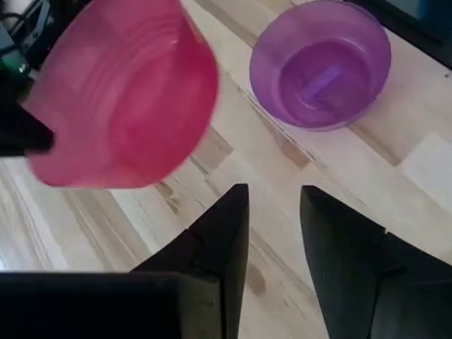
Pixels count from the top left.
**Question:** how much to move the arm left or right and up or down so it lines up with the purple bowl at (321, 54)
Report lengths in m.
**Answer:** 0.06 metres to the right and 0.02 metres up

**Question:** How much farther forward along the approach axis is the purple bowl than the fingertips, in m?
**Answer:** Roughly 0.26 metres

